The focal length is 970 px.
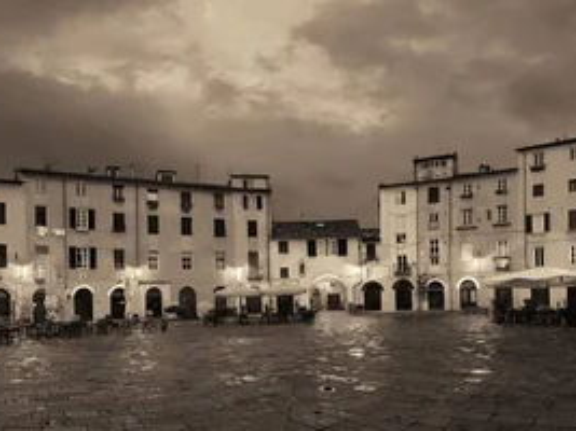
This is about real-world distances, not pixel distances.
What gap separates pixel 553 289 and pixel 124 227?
26.3 meters

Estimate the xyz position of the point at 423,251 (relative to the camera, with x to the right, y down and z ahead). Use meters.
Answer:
(9.22, 2.41, 65.59)

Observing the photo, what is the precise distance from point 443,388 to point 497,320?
25016mm

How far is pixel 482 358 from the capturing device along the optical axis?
62.6ft

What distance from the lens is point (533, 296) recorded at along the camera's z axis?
5879cm

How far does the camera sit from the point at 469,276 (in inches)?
2463

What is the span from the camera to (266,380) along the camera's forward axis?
15.6 m

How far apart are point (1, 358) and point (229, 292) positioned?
77.2 ft

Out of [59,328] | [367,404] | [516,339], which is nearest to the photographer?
[367,404]

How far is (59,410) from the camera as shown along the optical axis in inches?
479

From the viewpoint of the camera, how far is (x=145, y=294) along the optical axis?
5836cm

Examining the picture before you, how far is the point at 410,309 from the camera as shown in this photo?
66539 millimetres

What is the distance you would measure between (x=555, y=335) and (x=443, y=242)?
37.3 m

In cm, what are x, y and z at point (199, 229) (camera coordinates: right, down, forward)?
(-561, 89, 6168)

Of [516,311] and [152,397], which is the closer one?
[152,397]

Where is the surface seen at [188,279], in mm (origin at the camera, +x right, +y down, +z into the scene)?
(-6173, 3963, 60534)

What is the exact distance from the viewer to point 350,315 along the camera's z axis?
192 feet

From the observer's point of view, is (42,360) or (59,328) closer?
(42,360)

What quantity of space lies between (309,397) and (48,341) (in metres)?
19.0

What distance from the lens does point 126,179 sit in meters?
58.0

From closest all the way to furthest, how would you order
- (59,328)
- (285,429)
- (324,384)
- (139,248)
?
(285,429) → (324,384) → (59,328) → (139,248)

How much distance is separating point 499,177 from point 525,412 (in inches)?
2052

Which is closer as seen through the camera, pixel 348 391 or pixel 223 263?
pixel 348 391
